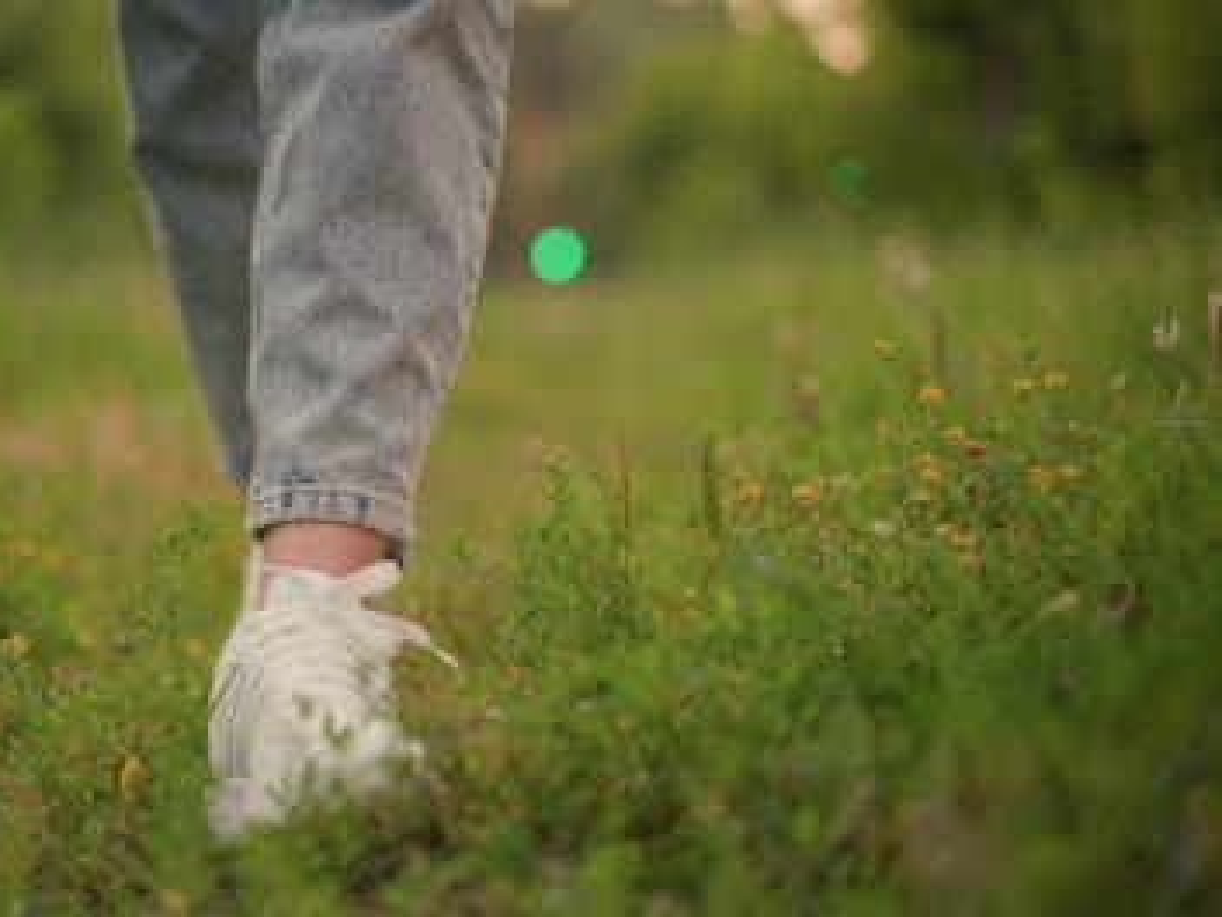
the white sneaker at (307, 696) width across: 12 centimetres
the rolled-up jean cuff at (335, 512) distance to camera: 99 centimetres
